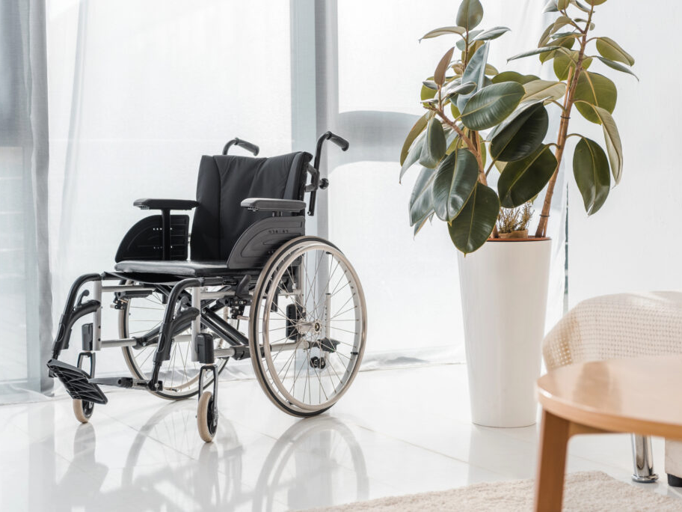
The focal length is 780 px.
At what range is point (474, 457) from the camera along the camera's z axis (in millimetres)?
2078

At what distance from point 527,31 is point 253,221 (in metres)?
1.71

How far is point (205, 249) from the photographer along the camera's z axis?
2708 millimetres

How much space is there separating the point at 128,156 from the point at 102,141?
0.11 m

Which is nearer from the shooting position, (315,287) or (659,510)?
(659,510)

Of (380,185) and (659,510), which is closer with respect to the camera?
(659,510)

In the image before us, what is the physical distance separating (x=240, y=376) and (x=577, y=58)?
173 cm

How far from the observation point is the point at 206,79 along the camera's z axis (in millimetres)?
3031

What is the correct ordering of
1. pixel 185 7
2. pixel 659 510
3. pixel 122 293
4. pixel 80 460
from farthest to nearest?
pixel 185 7 > pixel 122 293 > pixel 80 460 > pixel 659 510

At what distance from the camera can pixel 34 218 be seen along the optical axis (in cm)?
277

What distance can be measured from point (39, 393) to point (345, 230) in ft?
4.48

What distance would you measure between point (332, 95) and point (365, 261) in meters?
0.72

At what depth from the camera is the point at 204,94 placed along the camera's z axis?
3.03 metres

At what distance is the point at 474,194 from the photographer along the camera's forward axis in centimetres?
224

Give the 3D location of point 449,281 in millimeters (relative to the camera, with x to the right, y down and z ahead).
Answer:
(487, 116, 3516)

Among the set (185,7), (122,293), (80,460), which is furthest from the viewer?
(185,7)

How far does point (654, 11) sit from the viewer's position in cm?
291

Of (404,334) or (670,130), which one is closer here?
(670,130)

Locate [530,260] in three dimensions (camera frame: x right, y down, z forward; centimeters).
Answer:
(57, 1, 236)

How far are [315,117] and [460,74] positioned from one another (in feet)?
2.98

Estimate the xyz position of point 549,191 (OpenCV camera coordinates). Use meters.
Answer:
(0.65, -0.20, 2.43)

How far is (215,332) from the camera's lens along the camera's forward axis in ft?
8.28

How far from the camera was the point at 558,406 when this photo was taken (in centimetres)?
79
